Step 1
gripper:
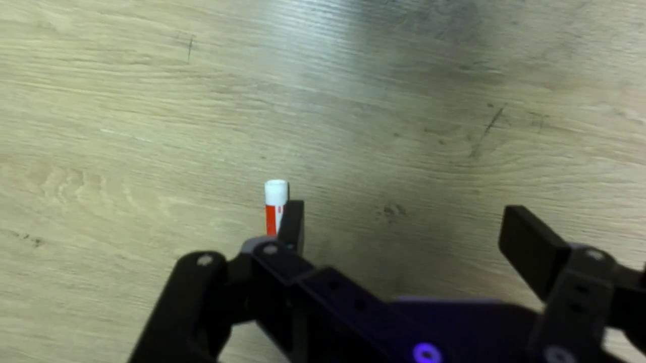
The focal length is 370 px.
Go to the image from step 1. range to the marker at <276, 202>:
0.30m
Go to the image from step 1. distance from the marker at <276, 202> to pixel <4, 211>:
0.23m
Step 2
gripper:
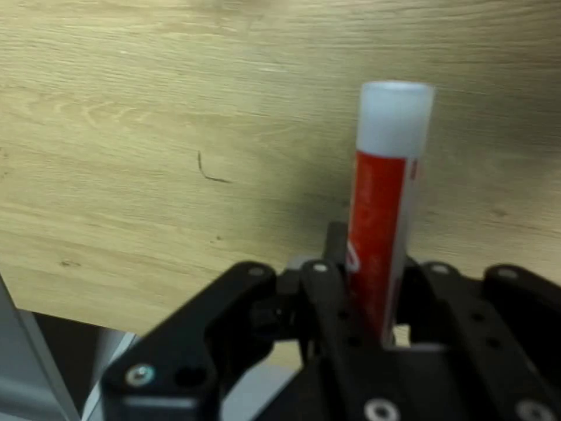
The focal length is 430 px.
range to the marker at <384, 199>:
0.12m
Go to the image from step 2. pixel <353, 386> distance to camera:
0.08m
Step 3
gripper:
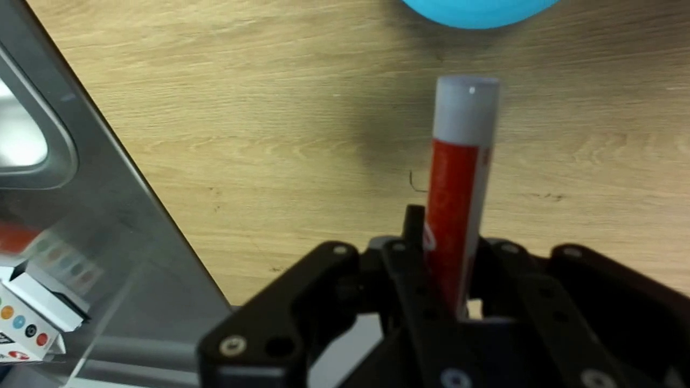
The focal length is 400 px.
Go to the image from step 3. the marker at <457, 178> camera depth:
0.12m
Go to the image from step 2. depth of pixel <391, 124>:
0.11m
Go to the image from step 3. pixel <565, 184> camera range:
0.34m
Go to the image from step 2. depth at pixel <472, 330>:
0.09m
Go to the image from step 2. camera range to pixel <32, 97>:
0.37m
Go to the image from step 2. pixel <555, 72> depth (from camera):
0.28m
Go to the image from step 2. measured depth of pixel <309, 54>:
0.30m
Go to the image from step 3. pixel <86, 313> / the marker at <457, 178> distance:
0.81m
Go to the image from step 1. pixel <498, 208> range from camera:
0.30m
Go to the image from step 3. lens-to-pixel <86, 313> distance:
0.71m
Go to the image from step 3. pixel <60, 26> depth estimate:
0.30m
